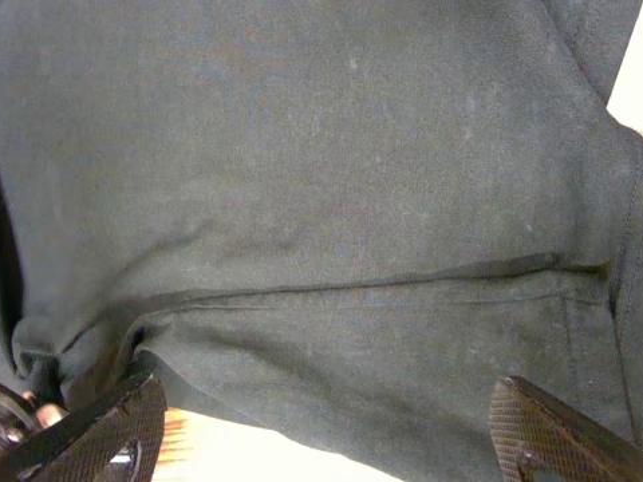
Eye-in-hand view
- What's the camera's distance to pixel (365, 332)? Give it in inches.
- about 9.4 inches
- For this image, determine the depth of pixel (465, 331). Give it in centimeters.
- about 21.2 centimeters
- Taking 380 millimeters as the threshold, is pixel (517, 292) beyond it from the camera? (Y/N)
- N
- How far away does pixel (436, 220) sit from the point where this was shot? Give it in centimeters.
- about 20.8 centimeters
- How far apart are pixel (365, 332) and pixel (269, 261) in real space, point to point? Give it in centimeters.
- about 6.9 centimeters
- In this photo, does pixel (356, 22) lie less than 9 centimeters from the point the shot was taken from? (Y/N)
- N
